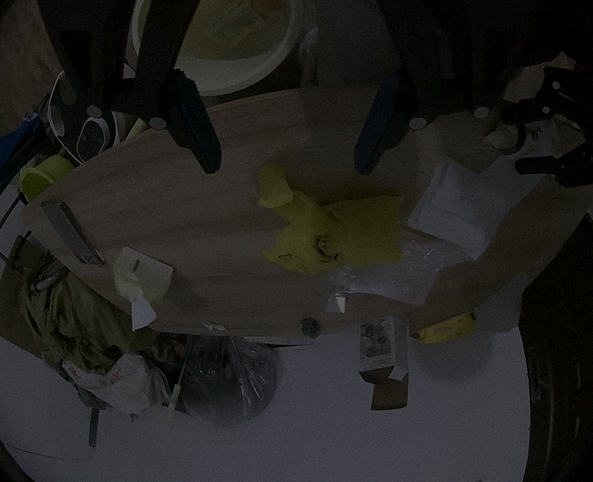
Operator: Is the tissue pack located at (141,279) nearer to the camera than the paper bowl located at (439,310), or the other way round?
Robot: tissue pack
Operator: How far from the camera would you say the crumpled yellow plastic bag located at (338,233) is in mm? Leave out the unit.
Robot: 222
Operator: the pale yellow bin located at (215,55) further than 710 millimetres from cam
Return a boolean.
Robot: False
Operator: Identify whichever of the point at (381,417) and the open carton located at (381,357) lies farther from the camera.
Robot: point at (381,417)
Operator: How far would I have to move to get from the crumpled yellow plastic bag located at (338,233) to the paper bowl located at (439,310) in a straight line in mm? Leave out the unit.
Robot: 375
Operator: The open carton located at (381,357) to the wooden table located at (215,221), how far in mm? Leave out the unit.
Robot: 431
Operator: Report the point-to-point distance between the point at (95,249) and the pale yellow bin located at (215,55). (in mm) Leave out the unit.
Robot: 408
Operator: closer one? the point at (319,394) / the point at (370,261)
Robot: point at (370,261)
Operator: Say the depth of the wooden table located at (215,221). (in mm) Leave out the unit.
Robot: 269
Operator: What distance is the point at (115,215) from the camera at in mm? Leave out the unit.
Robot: 252
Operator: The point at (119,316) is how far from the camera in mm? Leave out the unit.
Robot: 548
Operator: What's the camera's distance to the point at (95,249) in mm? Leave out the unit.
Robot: 309
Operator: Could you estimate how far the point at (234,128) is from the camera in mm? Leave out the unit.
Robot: 180
